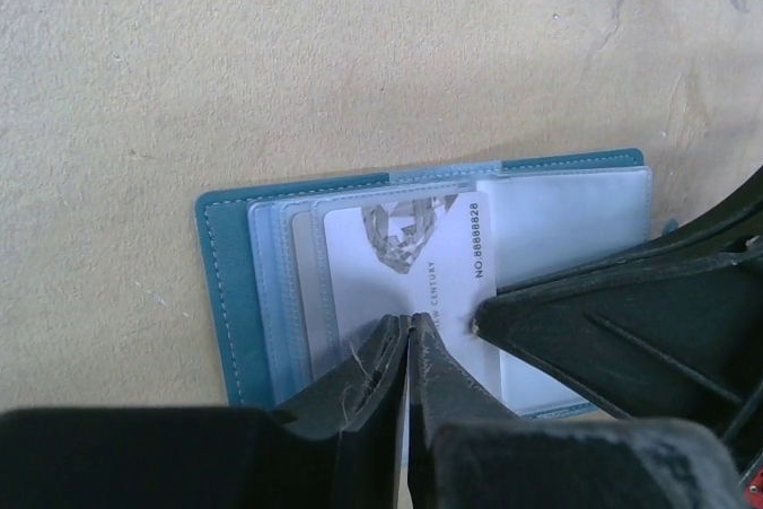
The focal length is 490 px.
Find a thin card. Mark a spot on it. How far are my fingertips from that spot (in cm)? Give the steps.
Where the fingertips would meet: at (407, 325), depth ≈ 14.8 cm
Thin card: at (410, 246), depth ≈ 14.9 cm
Ahead = object depth - fingertip depth = 14.9 - 14.8 = 0.1 cm
Right of the fingertips ≈ 0.1 cm
Down from the fingertips ≈ -2.4 cm
Straight-line distance = sqrt(ahead^2 + right^2 + down^2) = sqrt(0.1^2 + 0.1^2 + (-2.4)^2) = 2.4 cm
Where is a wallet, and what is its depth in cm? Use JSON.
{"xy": [336, 252], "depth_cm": 14.4}
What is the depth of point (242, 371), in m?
0.14
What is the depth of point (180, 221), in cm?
13.2
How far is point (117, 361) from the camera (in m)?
0.13
